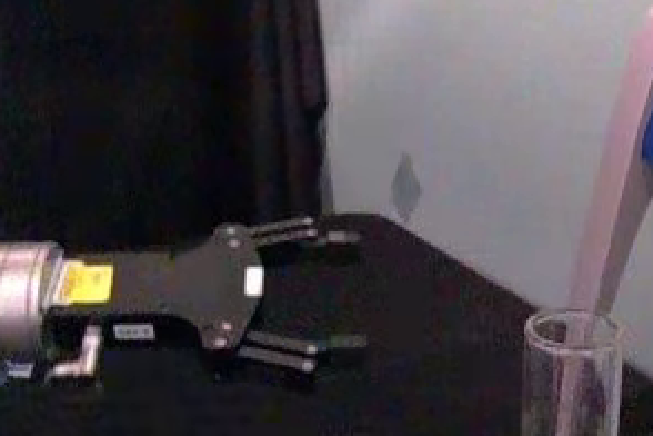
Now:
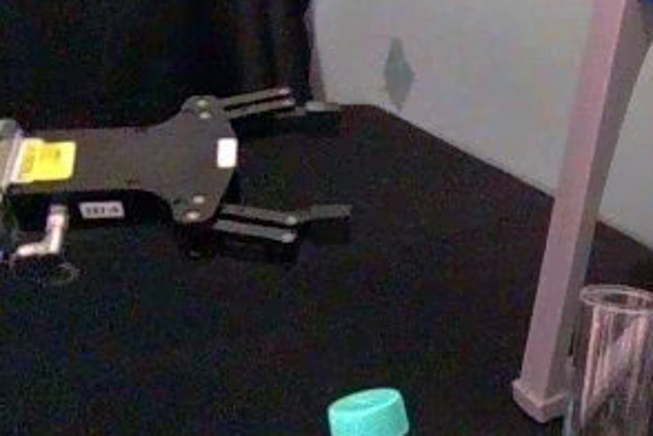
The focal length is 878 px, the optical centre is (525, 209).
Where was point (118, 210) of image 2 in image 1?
[149, 332]
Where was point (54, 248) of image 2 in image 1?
[88, 368]
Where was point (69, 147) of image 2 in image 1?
[108, 271]
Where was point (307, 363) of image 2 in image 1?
out of view
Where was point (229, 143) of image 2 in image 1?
[256, 271]
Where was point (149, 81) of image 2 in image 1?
[164, 185]
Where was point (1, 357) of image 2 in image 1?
out of view
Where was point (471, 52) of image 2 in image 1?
[479, 176]
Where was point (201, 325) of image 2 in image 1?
out of view
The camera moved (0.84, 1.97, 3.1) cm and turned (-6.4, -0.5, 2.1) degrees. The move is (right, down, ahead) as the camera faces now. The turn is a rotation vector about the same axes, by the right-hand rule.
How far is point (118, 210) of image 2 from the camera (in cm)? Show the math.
Same point in image 1: (149, 332)
Lens distortion: small
Without the rotation = (149, 332) rotated by (6.4, 0.5, -2.1) degrees = (165, 246)
Disparity in x = 165 − 118 = 47 px
Pixels from centre = 165 − 525 = -360 px
Depth = (focal length × move right − pixels from centre × move ahead) / disparity = (878 × 0.84 − (-360) × 3.1) / 47 = (737.52 − (-1116)) / 47 = 1853.52 / 47 = 39.4 cm
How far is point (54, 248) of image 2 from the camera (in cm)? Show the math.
Same point in image 1: (88, 368)
Lens distortion: small
Without the rotation = (88, 368) rotated by (6.4, 0.5, -2.1) degrees = (108, 283)
Disparity in x = 108 − 54 = 54 px
Pixels from centre = 108 − 525 = -417 px
Depth = (focal length × move right − pixels from centre × move ahead) / disparity = (878 × 0.84 − (-417) × 3.1) / 54 = (737.52 − (-1292.7)) / 54 = 2030.22 / 54 = 37.6 cm
